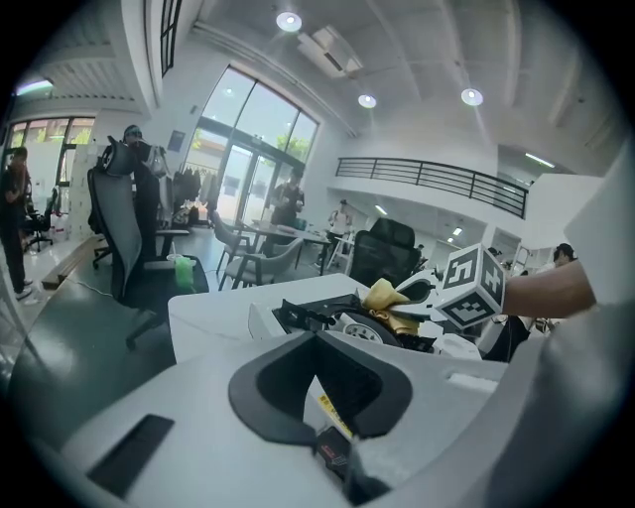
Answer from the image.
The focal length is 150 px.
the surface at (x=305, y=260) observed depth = 3.5 m.
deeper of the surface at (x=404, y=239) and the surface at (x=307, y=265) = The surface at (x=307, y=265).
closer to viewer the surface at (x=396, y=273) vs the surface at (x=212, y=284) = The surface at (x=396, y=273).
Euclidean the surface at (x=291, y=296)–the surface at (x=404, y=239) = 1.0 m.
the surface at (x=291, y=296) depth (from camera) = 0.4 m.
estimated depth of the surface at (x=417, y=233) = 4.8 m.
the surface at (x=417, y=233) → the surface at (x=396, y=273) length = 5.0 m.
